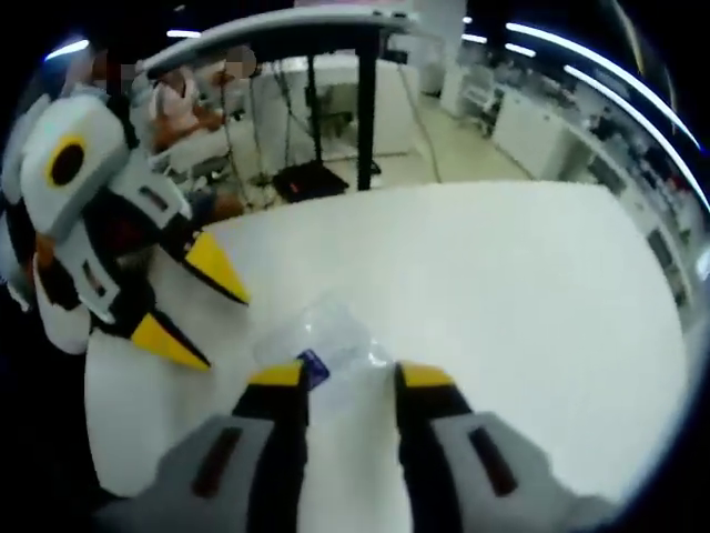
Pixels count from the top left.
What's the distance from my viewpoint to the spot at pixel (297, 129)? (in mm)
1309 mm
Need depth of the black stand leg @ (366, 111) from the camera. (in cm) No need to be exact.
40 cm
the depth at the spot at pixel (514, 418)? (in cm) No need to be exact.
10 cm
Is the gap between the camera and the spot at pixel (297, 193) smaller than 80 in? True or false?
true
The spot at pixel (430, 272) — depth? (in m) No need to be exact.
0.17 m
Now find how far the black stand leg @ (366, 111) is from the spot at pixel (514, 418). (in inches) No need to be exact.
20 in
